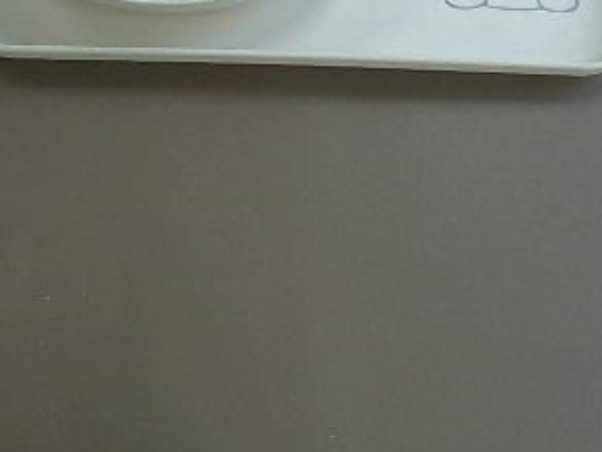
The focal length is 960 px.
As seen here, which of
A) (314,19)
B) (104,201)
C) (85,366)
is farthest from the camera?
(314,19)

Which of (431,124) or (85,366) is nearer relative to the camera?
(85,366)

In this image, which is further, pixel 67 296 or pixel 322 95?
pixel 322 95

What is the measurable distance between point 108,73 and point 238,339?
128mm

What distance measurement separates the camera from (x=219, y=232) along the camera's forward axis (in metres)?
0.384

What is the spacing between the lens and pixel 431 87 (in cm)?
41.3

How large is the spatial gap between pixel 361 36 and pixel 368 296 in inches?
4.55

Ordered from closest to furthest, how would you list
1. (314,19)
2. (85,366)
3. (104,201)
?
(85,366), (104,201), (314,19)

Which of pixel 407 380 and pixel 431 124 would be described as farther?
pixel 431 124

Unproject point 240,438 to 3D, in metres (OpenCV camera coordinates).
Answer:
(-0.023, 0.079, 0.353)

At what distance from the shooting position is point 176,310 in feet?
1.216

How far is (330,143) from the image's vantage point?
0.401m

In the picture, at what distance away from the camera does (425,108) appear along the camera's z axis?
0.409 m

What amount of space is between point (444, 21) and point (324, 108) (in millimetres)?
67

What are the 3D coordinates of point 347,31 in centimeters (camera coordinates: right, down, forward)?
(2.0, -8.2, 41.7)

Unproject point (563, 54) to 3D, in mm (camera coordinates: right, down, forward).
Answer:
(113, -73, 420)

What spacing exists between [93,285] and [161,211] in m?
0.040

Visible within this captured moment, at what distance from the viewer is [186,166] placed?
0.394 meters

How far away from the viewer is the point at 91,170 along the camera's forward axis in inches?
15.40

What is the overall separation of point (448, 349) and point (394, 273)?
0.037m

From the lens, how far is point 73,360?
361 millimetres

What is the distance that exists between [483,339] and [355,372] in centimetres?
5.2

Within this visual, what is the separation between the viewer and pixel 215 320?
0.370 metres
